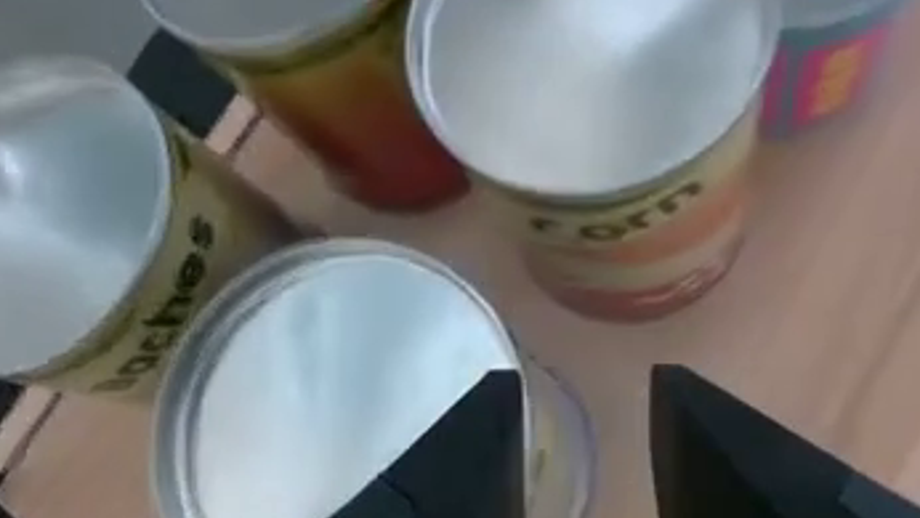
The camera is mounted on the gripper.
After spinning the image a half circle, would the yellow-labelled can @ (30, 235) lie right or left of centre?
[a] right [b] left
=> a
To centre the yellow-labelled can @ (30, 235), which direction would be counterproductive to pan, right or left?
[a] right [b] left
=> a
